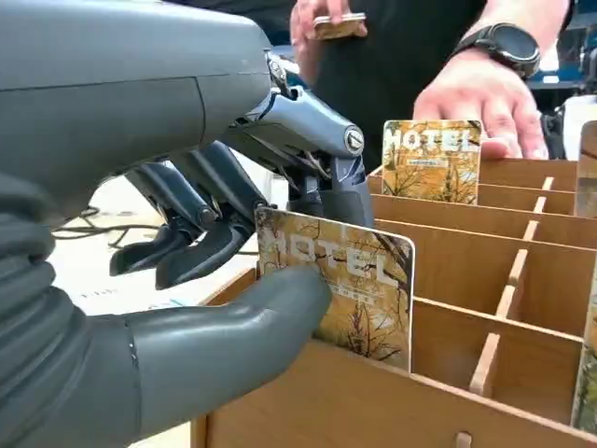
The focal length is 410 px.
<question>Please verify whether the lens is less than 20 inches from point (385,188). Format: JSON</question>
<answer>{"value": true}</answer>
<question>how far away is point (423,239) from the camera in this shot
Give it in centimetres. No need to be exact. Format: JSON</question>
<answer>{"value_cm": 17}</answer>
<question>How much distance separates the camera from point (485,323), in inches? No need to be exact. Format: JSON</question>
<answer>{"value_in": 4}</answer>
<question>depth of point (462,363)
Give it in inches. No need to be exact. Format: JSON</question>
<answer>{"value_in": 5}</answer>
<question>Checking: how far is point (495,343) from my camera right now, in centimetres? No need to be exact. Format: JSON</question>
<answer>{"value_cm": 11}</answer>
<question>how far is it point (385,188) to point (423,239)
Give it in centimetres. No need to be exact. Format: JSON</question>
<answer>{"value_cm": 5}</answer>
